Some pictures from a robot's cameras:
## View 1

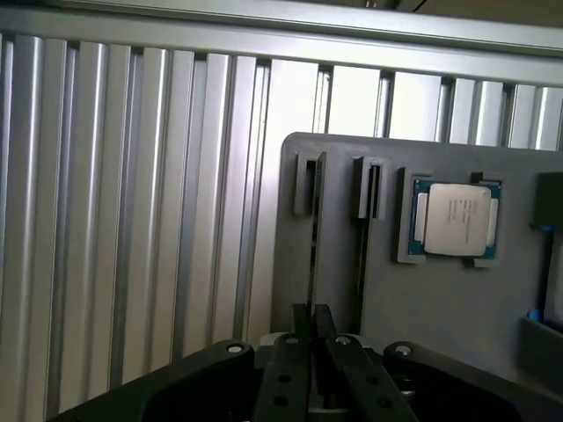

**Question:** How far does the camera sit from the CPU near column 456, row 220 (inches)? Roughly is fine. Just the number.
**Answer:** 8

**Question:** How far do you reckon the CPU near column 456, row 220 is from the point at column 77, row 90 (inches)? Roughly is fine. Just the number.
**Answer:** 10

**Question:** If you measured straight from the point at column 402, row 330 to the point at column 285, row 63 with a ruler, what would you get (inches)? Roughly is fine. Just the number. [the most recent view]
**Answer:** 7

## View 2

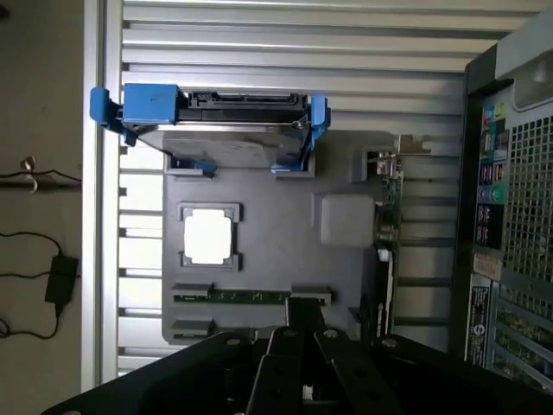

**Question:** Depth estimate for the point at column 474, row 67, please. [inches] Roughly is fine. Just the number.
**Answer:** 12

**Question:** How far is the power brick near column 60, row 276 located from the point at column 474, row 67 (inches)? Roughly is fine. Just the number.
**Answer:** 53

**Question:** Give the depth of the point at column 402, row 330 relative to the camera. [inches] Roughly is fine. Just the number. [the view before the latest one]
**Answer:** 9

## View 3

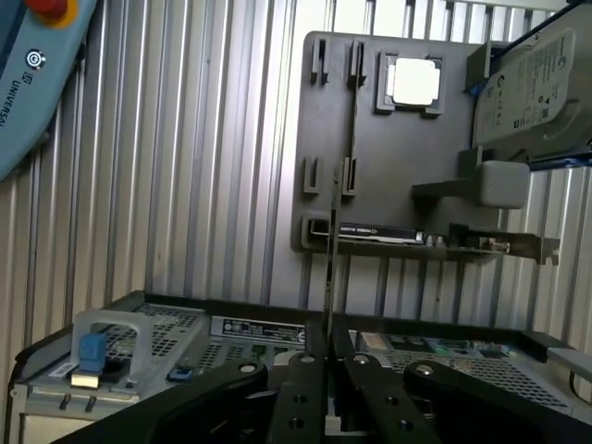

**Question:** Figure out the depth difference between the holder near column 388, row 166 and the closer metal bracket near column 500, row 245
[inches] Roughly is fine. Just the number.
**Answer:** 3

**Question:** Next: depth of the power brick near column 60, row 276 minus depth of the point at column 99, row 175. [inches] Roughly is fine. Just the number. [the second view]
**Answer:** 34

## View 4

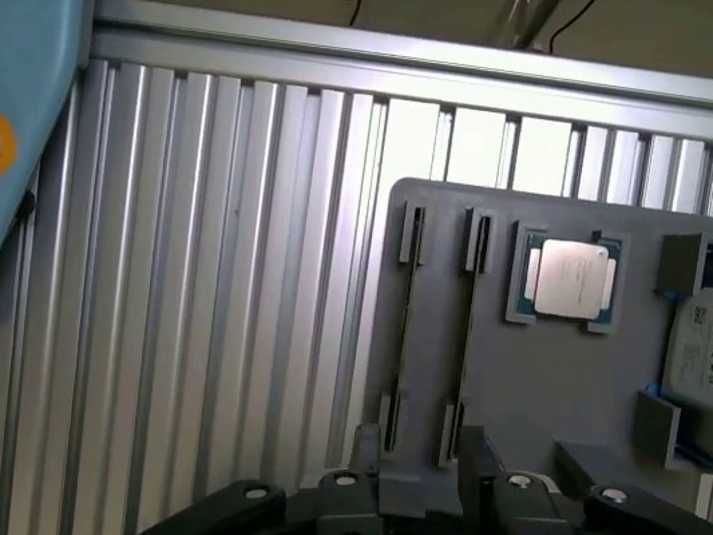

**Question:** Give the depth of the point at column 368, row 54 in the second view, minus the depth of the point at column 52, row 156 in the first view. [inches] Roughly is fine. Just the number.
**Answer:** 4

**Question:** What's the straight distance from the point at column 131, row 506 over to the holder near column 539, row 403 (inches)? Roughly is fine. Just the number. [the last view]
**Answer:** 10

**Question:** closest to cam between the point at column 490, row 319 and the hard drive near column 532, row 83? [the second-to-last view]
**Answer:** hard drive near column 532, row 83

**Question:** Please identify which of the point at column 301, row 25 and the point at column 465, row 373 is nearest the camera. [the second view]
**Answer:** point at column 465, row 373

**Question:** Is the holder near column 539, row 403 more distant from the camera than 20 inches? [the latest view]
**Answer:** No.

